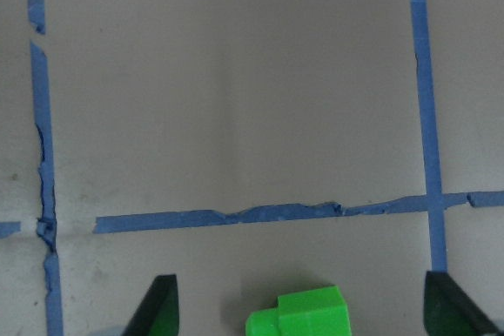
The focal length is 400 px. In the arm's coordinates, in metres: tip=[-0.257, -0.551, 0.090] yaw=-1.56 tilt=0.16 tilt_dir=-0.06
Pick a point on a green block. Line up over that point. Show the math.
Green block: pixel (311, 317)
Where the gripper would land: (287, 241)
Error right in the image ≈ 0.011 m
Error up in the image ≈ -0.035 m
Image right, in the arm's axes = (cos(yaw), sin(yaw)) = (cos(-1.56), sin(-1.56)) = (0.011, -1.000)
Image up, in the arm's axes = (-sin(yaw), cos(yaw)) = (1.000, 0.011)
Move = error right × image right + error up × image up = 0.011 × (0.011, -1.000) + (-0.035) × (1.000, 0.011) = (-0.035, -0.011) m
New position = tip + move = (-0.257, -0.551) + (-0.035, -0.011) = (-0.292, -0.562) m
Distance to move = √((-0.035)² + (-0.011)²) = 0.037 m
Lined up already (within 0.02 m)? 0.037 ≥ 0.02, so no
